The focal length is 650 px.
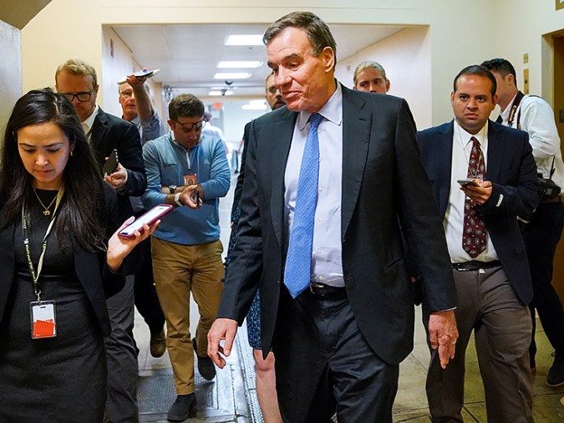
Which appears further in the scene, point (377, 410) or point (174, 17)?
point (174, 17)

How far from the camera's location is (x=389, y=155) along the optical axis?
2064 millimetres

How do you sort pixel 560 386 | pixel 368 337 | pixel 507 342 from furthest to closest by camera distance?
pixel 560 386 > pixel 507 342 > pixel 368 337

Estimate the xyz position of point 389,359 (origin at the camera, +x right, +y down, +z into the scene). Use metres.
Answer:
(0.34, 0.47, 2.05)

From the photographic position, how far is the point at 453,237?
2.80m

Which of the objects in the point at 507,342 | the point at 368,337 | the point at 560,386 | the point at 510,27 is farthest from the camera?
the point at 510,27

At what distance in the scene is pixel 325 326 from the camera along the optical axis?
6.93 ft

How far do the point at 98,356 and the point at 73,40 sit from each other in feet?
15.2

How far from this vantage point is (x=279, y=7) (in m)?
6.28

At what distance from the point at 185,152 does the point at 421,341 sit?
7.54 ft

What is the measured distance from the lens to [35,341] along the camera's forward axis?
2073 mm

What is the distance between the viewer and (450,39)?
20.8 ft

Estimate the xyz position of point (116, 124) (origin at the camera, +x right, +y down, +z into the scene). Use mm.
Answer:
(-825, -437, 3303)

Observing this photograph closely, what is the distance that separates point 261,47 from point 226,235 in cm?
305

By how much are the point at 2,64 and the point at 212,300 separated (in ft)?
5.49

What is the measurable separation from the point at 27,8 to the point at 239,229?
5.82 ft

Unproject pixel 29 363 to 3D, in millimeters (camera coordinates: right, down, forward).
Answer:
(-786, 473, 2076)

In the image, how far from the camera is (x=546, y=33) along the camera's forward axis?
5.08 meters

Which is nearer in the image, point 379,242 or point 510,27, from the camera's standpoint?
point 379,242

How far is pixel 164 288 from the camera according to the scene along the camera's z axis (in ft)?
12.2

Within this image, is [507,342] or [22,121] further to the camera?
[507,342]

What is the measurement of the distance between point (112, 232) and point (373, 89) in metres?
2.33

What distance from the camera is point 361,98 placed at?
2.13 meters
